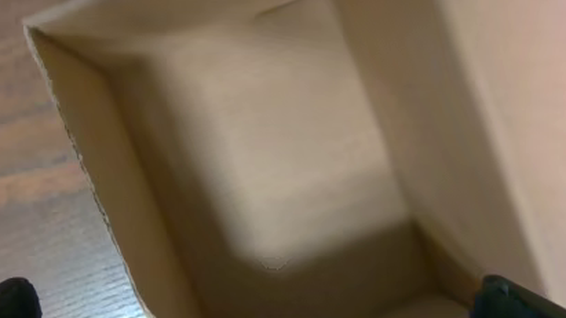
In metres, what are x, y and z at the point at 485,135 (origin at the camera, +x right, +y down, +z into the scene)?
(0.072, -0.009, 0.166)

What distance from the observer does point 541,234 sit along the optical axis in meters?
0.168

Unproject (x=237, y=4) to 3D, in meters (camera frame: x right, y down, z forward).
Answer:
(-0.022, -0.074, 0.213)

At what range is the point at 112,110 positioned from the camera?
8.71 inches

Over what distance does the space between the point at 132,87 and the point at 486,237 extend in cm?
18.7

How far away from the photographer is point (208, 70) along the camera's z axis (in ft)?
0.798

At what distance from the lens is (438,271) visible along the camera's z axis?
26.1 centimetres

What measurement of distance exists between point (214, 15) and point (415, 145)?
11.9cm

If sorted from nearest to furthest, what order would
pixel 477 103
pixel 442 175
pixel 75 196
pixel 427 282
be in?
pixel 477 103 → pixel 442 175 → pixel 75 196 → pixel 427 282

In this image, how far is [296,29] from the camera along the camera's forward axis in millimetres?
249

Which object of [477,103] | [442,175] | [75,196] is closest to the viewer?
[477,103]

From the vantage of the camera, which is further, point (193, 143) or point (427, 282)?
point (427, 282)

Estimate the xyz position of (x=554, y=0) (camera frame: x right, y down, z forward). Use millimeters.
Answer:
(100, -58, 170)

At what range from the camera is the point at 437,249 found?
0.819ft

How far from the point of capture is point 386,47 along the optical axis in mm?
212

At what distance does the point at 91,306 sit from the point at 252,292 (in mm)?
90

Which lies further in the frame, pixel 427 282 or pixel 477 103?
pixel 427 282

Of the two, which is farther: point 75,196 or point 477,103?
point 75,196

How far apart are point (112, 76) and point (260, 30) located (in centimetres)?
8.5

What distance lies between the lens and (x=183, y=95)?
0.795ft

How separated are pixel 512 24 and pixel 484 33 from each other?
0.013 meters

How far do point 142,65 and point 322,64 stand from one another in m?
0.100

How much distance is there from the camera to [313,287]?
260mm
